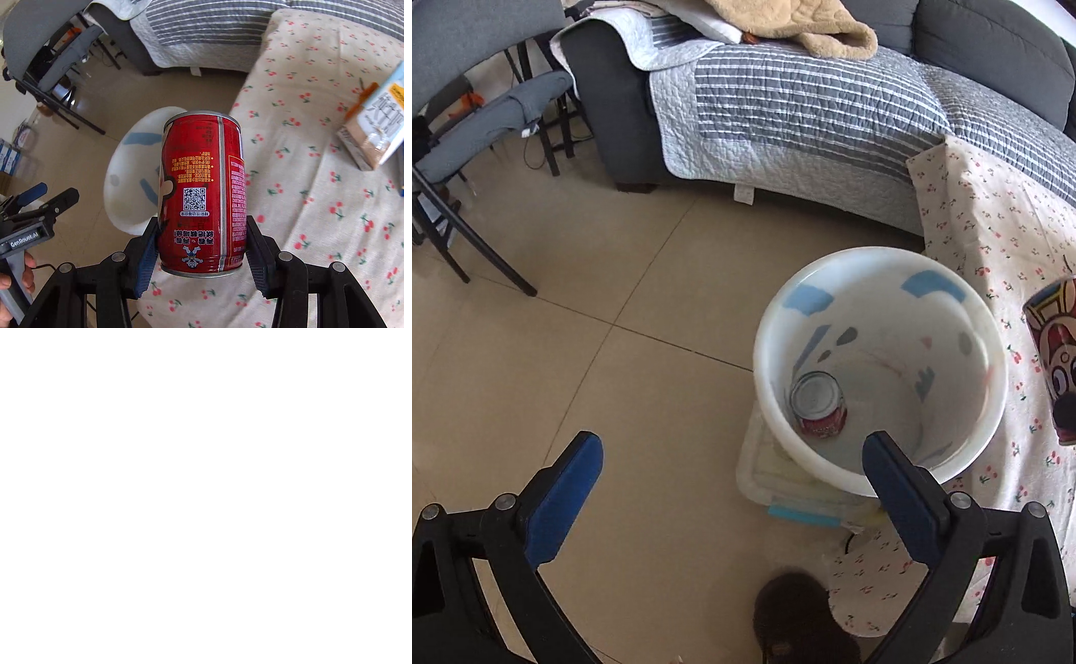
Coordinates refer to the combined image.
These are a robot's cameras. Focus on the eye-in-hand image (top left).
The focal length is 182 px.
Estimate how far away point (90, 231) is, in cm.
70.0
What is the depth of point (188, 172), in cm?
9.2
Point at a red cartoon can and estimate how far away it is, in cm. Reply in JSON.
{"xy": [202, 194], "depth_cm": 8.9}
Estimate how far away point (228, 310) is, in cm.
13.8
